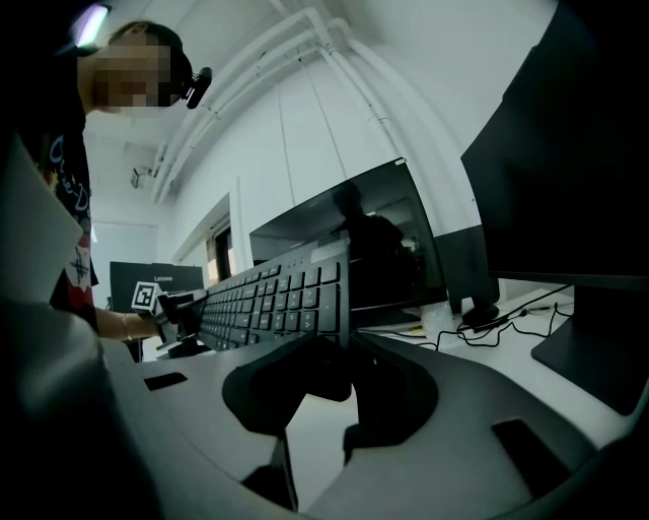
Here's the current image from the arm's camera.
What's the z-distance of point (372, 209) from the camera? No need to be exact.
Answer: approx. 37 centimetres
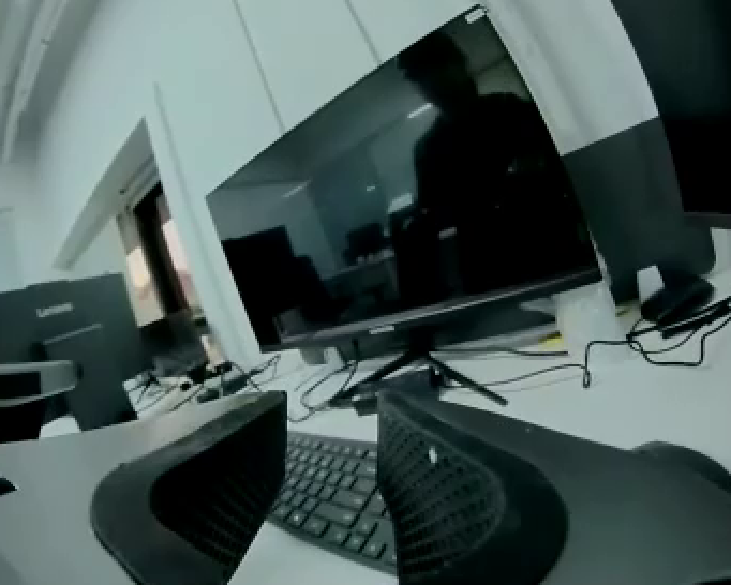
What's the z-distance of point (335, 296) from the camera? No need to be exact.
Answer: approx. 54 centimetres
